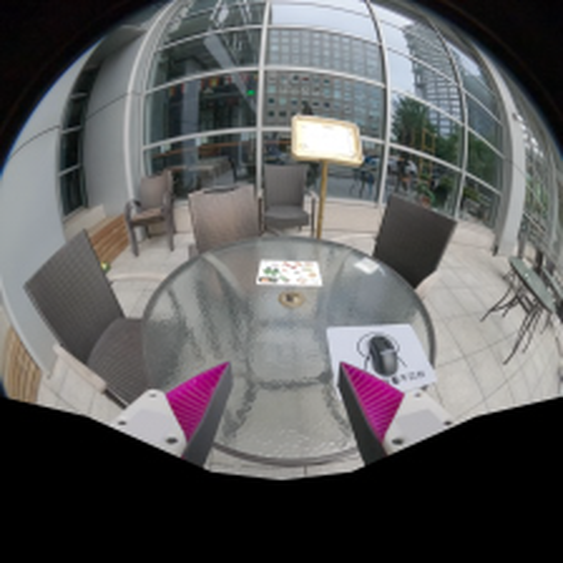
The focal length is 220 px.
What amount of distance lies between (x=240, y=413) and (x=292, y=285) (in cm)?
44.2

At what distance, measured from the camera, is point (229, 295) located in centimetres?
67.3

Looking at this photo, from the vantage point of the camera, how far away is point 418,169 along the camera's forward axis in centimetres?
265.1

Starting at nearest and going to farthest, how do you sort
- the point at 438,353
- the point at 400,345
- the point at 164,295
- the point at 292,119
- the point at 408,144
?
1. the point at 400,345
2. the point at 164,295
3. the point at 292,119
4. the point at 438,353
5. the point at 408,144

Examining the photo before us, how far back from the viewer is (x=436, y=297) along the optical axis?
186.5 cm

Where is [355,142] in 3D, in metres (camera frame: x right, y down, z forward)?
(0.457, -0.862, 1.110)

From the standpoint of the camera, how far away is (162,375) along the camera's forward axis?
422 millimetres

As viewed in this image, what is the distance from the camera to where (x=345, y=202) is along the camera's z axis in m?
2.986

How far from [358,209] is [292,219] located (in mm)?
1229

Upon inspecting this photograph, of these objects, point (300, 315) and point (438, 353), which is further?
point (438, 353)

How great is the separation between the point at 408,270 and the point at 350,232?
6.264 ft

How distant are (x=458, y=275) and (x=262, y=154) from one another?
3.117m

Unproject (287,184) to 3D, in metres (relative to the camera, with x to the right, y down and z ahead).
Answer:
(0.071, -1.187, 2.541)

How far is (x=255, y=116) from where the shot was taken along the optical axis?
232.5 cm

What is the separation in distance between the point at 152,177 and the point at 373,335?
3201 mm

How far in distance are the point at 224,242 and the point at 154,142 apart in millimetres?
2630

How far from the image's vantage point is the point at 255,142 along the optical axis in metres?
2.546

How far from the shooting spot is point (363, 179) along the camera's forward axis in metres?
2.870

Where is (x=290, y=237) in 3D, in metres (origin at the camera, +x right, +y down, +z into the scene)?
(0.039, -0.203, 1.018)

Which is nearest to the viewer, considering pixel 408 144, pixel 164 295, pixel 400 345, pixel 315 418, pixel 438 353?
pixel 315 418

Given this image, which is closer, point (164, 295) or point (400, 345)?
point (400, 345)

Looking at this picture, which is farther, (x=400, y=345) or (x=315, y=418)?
(x=400, y=345)

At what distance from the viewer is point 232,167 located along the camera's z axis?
9.135 ft
